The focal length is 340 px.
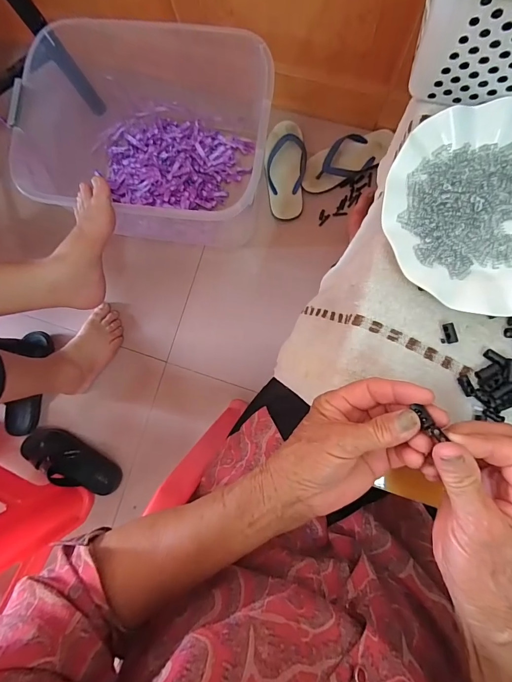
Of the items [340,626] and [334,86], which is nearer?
[340,626]

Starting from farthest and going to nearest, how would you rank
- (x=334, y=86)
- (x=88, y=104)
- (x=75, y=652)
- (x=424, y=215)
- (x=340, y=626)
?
1. (x=88, y=104)
2. (x=334, y=86)
3. (x=424, y=215)
4. (x=340, y=626)
5. (x=75, y=652)

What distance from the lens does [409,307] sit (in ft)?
1.042

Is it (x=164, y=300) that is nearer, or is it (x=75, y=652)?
(x=75, y=652)

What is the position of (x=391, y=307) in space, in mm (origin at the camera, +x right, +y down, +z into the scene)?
(125, -31, 318)

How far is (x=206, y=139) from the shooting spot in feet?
2.710

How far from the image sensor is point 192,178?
81.6 cm

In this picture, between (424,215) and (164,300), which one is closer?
(424,215)

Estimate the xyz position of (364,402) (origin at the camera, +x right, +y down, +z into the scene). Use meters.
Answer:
(0.086, 0.049, 0.272)

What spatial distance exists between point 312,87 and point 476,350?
0.737 metres

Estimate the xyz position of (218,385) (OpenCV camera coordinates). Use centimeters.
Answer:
(-9.5, 11.1, 86.4)

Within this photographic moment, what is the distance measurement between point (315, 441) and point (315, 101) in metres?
0.832

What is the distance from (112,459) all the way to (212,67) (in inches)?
37.25

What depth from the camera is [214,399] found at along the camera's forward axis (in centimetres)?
86.5

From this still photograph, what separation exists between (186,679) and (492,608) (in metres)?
0.187

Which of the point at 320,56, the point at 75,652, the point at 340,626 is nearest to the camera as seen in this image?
the point at 75,652

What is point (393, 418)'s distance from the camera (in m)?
0.251

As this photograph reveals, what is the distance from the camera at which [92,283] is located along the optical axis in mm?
583

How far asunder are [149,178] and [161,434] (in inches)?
24.30

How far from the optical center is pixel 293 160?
80.6 centimetres

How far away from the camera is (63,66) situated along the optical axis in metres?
0.738

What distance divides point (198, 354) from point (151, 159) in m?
0.474

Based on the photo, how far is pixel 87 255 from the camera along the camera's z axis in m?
0.563
